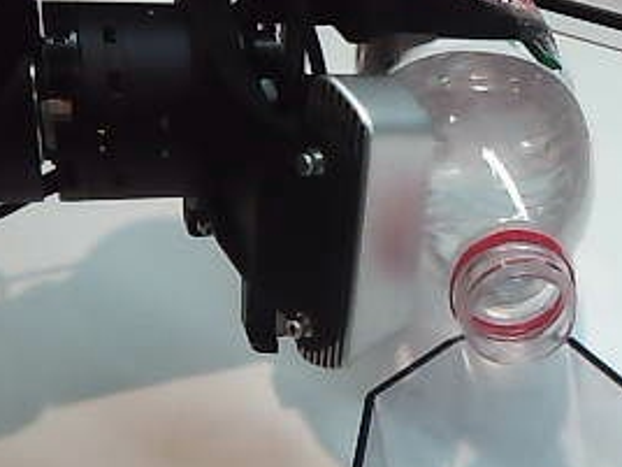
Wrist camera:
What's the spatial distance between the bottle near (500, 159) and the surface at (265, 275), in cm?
Around 6.8 cm, point to point.

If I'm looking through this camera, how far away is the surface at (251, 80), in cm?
27.9 cm.

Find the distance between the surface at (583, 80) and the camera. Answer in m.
0.535 m, roughly.

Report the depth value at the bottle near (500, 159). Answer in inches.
About 10.8 in from the camera.

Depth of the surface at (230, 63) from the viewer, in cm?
Depth: 28.2 cm.

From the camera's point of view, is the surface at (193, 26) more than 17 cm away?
Yes

